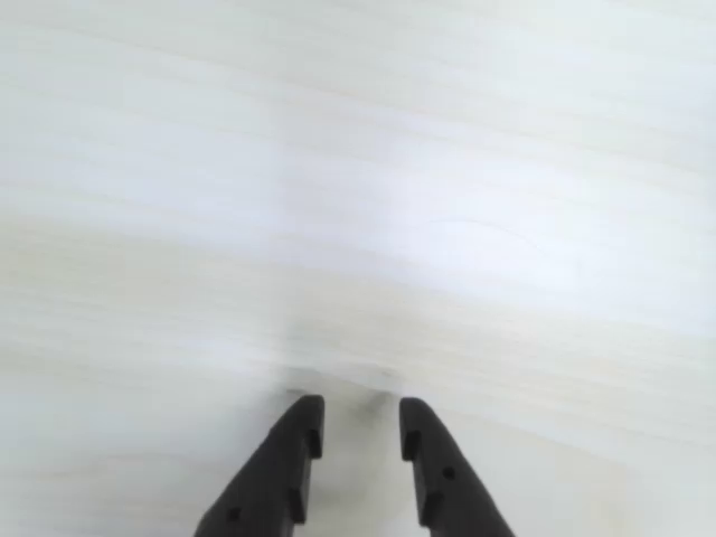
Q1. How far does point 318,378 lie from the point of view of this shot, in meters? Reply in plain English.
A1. The range from the camera to point 318,378 is 0.127 meters.

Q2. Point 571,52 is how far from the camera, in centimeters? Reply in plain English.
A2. The camera is separated from point 571,52 by 12.8 centimeters.

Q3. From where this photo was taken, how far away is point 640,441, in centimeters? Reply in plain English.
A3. Measured from the camera, point 640,441 is 13.2 centimeters away.

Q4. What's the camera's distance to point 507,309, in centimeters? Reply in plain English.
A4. From the lens, point 507,309 is about 12.9 centimeters away.

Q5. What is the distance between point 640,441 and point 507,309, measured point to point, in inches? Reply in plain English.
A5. The estimated distance from point 507,309 to point 640,441 is 2.6 inches.

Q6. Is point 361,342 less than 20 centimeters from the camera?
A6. yes

